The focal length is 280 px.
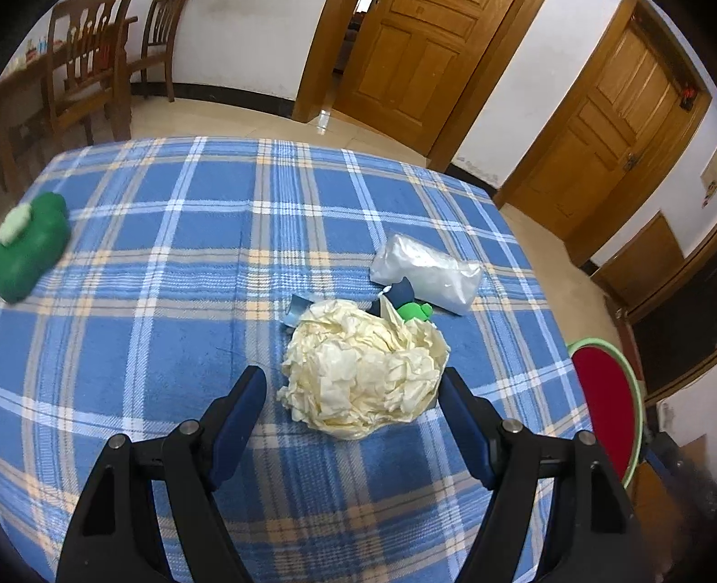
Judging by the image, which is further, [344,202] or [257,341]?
[344,202]

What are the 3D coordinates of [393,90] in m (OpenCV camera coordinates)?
(0.225, -1.290, 1.448)

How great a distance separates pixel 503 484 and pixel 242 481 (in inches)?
4.11

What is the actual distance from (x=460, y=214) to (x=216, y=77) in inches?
76.01

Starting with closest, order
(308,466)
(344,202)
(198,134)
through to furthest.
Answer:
(308,466)
(344,202)
(198,134)

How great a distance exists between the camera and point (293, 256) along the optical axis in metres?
0.171

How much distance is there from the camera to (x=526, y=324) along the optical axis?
0.685ft

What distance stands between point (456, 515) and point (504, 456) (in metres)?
0.088

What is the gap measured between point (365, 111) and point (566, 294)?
176.0 cm

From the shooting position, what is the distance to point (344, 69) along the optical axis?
4.795 feet

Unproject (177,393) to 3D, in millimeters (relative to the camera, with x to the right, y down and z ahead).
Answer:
(-86, 48, 105)

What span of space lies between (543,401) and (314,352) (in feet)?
0.607

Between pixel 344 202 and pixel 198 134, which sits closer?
pixel 344 202

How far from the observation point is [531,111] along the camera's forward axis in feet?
3.462

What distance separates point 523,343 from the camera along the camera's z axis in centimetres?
19.5

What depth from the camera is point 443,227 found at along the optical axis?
24.3cm

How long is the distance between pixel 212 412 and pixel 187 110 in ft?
6.537

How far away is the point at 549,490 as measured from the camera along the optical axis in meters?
0.126

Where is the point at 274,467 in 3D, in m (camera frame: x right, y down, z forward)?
(-0.037, 0.078, 0.103)

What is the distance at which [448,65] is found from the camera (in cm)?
117.6

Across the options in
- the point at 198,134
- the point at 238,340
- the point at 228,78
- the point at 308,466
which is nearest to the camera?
the point at 308,466

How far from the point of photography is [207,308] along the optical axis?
0.134m

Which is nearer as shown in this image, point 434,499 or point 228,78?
point 434,499
